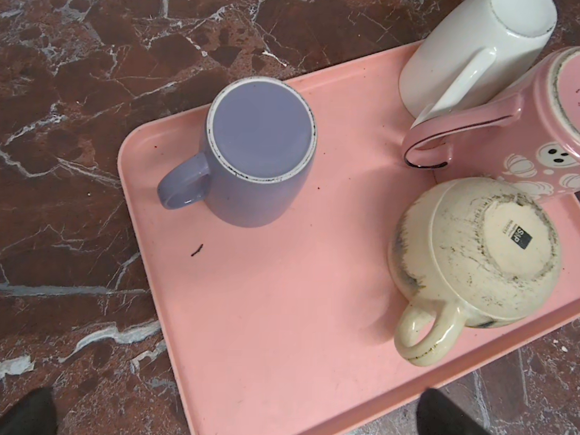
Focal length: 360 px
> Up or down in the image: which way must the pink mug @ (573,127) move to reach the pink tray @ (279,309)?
down
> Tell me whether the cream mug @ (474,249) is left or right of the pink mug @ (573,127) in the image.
left
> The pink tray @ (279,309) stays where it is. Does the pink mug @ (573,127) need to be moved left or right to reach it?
left
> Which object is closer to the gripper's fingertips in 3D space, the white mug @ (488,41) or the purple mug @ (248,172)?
purple mug
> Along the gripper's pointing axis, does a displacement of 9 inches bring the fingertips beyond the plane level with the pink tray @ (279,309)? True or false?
true
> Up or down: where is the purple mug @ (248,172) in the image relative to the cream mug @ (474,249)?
up
